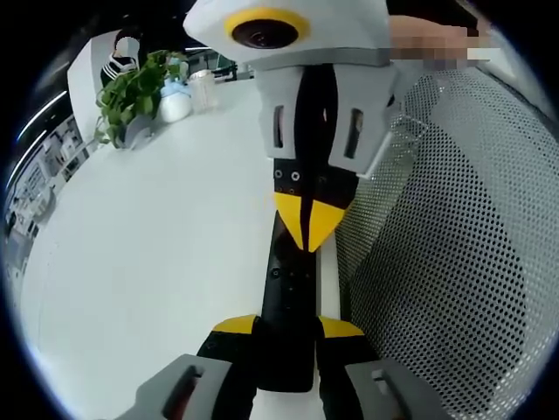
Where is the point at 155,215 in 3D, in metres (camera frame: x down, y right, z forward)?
(-0.006, -0.182, 0.206)

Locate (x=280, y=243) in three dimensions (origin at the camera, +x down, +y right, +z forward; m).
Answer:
(0.021, -0.006, 0.163)

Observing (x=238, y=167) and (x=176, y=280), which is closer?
(x=176, y=280)

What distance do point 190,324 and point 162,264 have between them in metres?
0.07

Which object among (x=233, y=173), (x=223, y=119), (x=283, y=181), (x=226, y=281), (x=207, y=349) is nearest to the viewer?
(x=207, y=349)

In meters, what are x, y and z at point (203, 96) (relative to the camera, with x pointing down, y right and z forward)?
(-0.398, -0.271, 0.454)

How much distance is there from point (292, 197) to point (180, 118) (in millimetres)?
597

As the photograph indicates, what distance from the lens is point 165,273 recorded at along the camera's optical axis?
15.6 centimetres

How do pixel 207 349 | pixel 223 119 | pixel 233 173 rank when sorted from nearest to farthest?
pixel 207 349, pixel 233 173, pixel 223 119

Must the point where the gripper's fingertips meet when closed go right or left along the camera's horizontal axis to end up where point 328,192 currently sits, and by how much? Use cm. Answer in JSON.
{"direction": "right", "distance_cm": 2.8}

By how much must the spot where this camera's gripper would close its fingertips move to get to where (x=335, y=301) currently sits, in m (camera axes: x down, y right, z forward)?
(0.020, 0.044, 0.020)

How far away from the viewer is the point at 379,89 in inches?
2.43

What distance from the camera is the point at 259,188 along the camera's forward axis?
23.2cm

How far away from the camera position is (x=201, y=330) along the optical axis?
125 mm

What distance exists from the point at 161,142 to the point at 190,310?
435 mm

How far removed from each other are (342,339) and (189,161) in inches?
13.18

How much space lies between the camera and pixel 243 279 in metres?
0.16

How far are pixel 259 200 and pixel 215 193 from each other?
6.3 centimetres

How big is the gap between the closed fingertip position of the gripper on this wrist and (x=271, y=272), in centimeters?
2.6

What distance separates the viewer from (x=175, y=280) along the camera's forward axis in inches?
6.00

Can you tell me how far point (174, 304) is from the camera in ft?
0.45

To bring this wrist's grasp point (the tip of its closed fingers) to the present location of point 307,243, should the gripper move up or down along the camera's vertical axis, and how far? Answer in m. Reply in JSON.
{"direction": "up", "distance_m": 0.031}

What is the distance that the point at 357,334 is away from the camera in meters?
0.08

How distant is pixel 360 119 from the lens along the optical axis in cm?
8.1

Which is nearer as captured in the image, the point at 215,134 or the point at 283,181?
the point at 283,181

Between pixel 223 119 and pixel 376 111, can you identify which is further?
pixel 223 119

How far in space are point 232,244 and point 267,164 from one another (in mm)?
138
